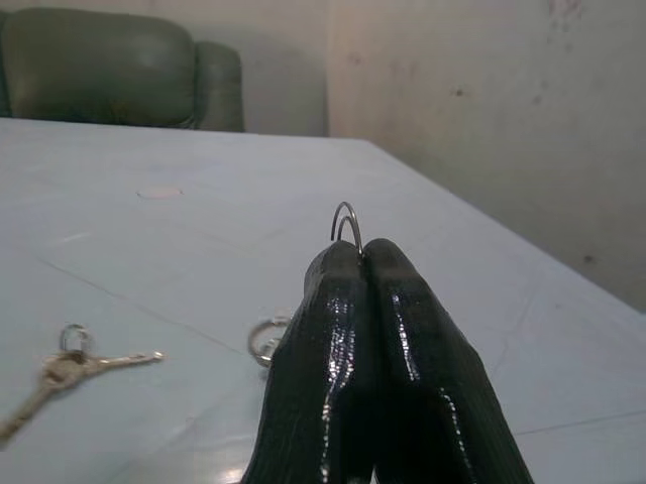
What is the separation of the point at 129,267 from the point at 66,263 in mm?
50

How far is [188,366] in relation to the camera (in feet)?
0.752

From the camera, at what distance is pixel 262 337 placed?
256 millimetres

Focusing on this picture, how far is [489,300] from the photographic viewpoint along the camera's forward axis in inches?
12.73

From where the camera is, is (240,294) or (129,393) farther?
(240,294)

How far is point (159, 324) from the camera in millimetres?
264

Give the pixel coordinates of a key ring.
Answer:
[348,225]

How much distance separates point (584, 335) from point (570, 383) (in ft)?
0.211

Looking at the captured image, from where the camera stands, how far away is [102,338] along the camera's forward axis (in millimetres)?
247

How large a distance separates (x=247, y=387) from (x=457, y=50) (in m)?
0.848

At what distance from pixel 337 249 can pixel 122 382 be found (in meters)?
0.177

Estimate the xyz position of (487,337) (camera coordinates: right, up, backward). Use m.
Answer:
(0.112, -0.070, -0.278)

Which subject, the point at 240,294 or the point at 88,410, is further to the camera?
the point at 240,294

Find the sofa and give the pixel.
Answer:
[112, 71]

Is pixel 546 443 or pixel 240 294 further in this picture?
pixel 240 294

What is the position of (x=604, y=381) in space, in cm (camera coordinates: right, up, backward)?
(16.8, -8.8, -24.4)

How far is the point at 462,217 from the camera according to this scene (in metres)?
0.500

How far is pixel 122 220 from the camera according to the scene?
0.415 metres

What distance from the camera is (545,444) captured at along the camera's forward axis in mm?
199
